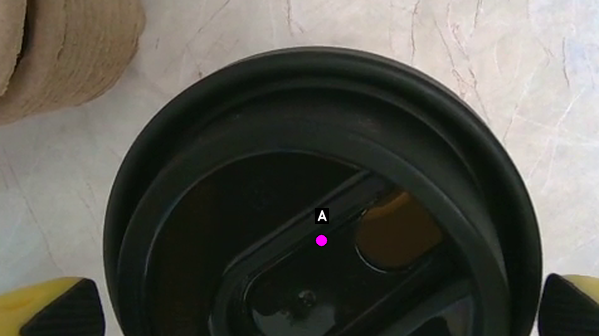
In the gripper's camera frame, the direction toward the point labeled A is up.
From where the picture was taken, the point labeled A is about 3.5 in away.
